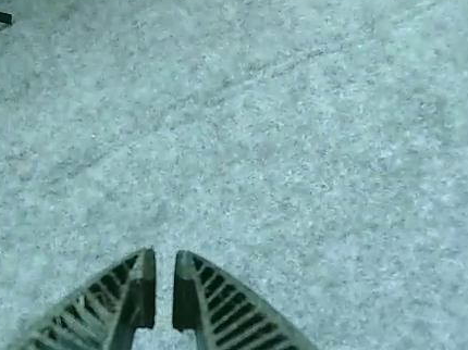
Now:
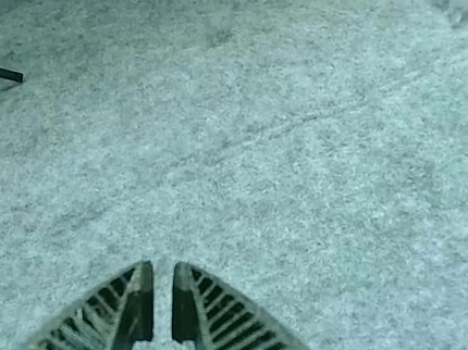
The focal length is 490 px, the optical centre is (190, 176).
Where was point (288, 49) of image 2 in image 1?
out of view
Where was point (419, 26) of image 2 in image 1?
out of view
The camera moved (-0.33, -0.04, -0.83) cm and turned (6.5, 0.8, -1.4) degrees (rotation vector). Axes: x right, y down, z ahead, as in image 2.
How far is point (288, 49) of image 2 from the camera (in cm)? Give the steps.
In image 1: out of view, so can't triangulate
Estimated depth ≈ 27.9 cm
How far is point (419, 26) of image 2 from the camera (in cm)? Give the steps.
In image 1: out of view, so can't triangulate
Estimated depth ≈ 27.9 cm
